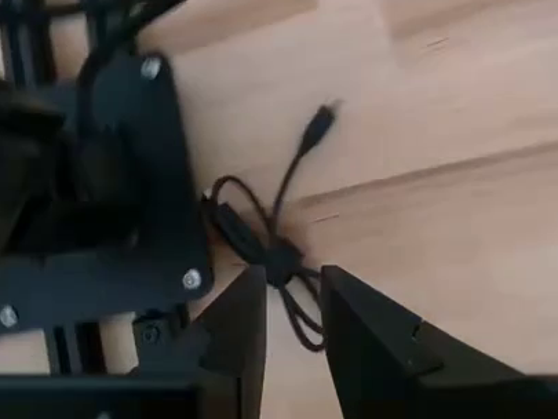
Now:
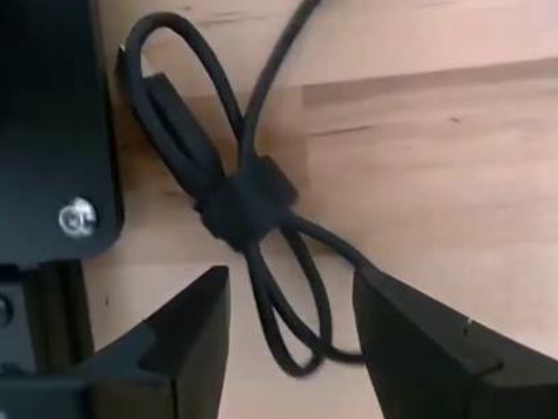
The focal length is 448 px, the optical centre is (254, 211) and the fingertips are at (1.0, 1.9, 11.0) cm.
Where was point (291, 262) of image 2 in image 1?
[307, 294]
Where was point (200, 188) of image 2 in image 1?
[253, 256]
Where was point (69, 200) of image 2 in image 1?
[187, 270]
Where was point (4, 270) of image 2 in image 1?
[152, 312]
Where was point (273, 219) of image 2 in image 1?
[290, 268]
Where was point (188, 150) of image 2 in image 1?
[244, 240]
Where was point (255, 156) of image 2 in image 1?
[278, 238]
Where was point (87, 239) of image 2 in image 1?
[195, 290]
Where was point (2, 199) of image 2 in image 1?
[154, 270]
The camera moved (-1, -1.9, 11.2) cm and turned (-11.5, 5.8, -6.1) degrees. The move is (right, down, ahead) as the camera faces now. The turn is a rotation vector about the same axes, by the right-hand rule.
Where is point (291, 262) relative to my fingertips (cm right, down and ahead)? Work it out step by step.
In image 1: (307, 294)
Lens distortion: small
With the camera's turn undone = (307, 294) rotated by (11.5, -5.8, 6.1) degrees = (257, 206)
Disparity in y = 206 - 262 = -56 px
Pixels from centre = 206 - 211 = -5 px
Depth = (focal length * move down - pixels from centre * move ahead) / disparity = (448 * (-1.9) - (-5) * 11.2) / (-56) = (-851.2 - (-56)) / (-56) = -795.2 / (-56) = 14.2 cm
Right of the camera = (x - centre x) * depth / focal length = (291 - 254) * 14.2 / 448 = 1.2 cm
Down from the camera = (y - centre y) * depth / focal length = (262 - 211) * 14.2 / 448 = 1.6 cm
Offset = (right, down, depth) - fingertips = (1.2, 1.6, 14.2) - (1.0, 1.9, 11.0) = (0.2, -0.3, 3.2) cm
Between the fingers? no
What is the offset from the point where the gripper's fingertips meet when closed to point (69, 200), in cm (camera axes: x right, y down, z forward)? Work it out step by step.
In image 1: (187, 270)
Lens distortion: small
With the camera's turn undone = (187, 270) rotated by (11.5, -5.8, 6.1) degrees = (139, 170)
Disparity in x = 139 - 69 = 70 px
Pixels from centre = 139 - 254 = -115 px
Depth = (focal length * move right - pixels from centre * move ahead) / disparity = (448 * (-1) - (-115) * 11.2) / 70 = (-448 - (-1288)) / 70 = 840 / 70 = 12.0 cm
Right of the camera = (x - centre x) * depth / focal length = (69 - 254) * 12.0 / 448 = -5.0 cm
Down from the camera = (y - centre y) * depth / focal length = (200 - 211) * 12.0 / 448 = -0.3 cm
Offset = (right, down, depth) - fingertips = (-5.0, -0.3, 12.0) - (1.0, 1.9, 11.0) = (-6.0, -2.2, 1.0) cm
Between the fingers? no
